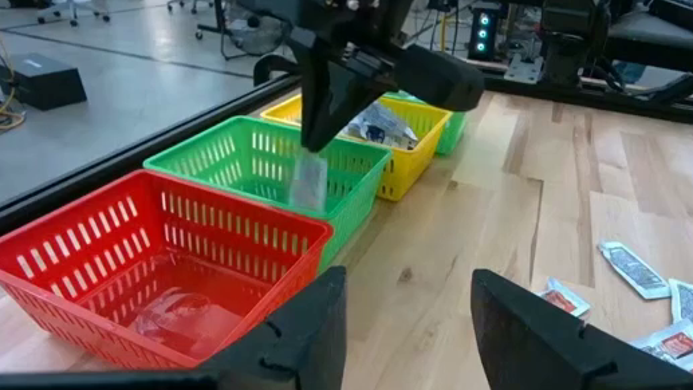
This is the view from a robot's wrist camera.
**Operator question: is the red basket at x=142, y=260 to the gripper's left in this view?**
Yes

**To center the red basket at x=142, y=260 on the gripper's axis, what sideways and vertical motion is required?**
Left: 18.0cm, down: 8.6cm

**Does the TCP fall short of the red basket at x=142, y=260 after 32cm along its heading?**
No

